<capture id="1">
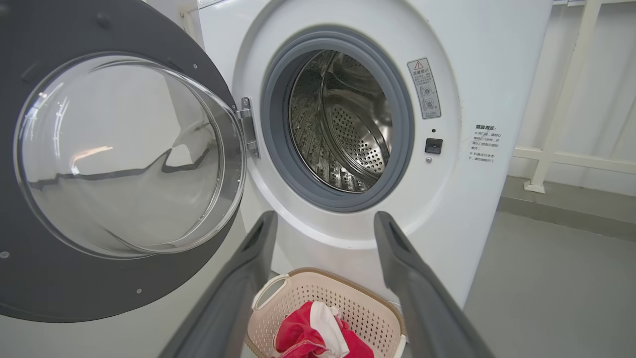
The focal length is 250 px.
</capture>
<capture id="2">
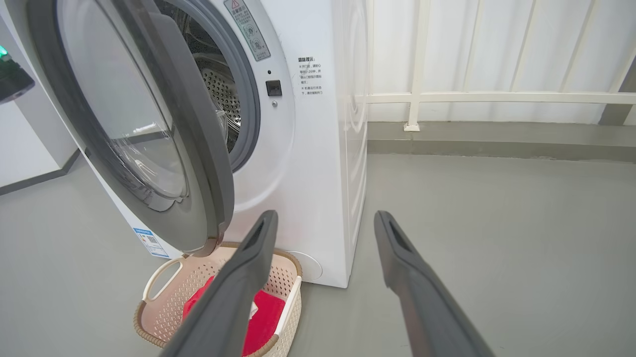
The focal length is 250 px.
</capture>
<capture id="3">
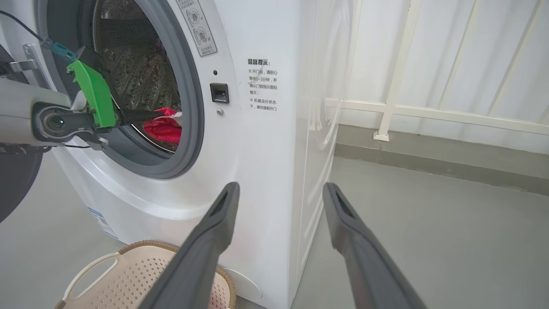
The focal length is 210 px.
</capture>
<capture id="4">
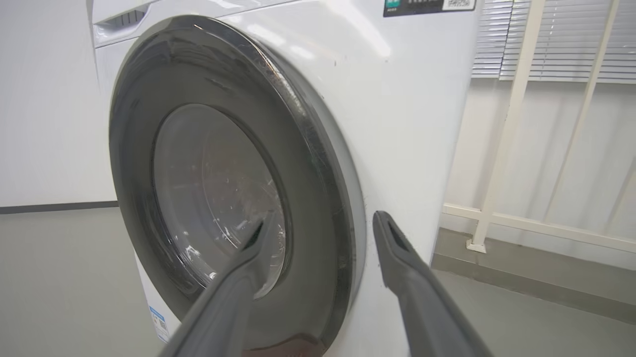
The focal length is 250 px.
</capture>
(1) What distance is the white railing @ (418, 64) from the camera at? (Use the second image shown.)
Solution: 109.8 cm
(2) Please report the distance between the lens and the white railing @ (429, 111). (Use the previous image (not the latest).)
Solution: 99.9 cm
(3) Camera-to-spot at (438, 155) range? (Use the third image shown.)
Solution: 98.4 cm
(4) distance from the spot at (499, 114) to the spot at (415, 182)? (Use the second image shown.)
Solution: 72.6 cm
